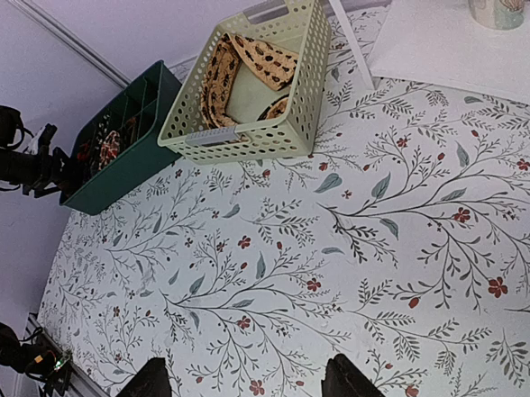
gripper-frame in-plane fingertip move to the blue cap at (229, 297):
No blue cap in this image.
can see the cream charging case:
False.
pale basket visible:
True.
